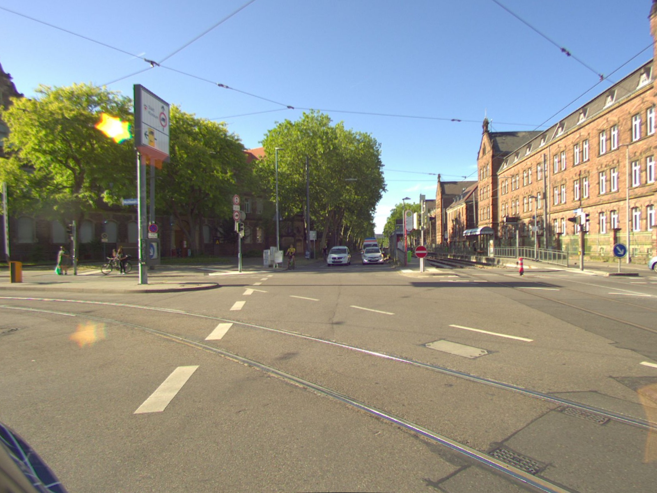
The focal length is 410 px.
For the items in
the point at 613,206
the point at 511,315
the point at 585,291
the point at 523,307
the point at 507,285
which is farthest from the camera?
the point at 613,206

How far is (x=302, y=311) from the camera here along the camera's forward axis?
9.62 metres

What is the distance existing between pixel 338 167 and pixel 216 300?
4169 centimetres

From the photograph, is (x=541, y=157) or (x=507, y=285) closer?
(x=507, y=285)

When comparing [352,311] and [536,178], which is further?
[536,178]

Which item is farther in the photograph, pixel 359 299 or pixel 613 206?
pixel 613 206

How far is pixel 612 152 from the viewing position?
3691 cm

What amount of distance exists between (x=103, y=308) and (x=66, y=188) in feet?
83.7

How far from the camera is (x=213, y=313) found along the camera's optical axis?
32.1ft

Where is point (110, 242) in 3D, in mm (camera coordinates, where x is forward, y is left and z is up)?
(51458, 26720, 528)

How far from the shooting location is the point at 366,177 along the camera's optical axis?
54.8m

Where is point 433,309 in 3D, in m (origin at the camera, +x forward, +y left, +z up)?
(9.43, -2.45, -1.43)

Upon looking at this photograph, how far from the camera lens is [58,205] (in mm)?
27586

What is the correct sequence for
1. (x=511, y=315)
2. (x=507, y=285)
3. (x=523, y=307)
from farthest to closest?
(x=507, y=285) → (x=523, y=307) → (x=511, y=315)

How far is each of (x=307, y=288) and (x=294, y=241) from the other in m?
45.1

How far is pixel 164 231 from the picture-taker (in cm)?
5656

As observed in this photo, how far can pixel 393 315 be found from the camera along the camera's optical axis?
8.73 m

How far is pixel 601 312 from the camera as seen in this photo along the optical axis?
8.76 m

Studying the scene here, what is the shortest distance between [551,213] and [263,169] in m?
35.4

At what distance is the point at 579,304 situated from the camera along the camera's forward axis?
10065mm

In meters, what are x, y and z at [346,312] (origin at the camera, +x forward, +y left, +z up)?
(9.29, -0.42, -1.45)

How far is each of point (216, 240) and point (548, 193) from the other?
155 feet

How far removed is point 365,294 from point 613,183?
36027mm
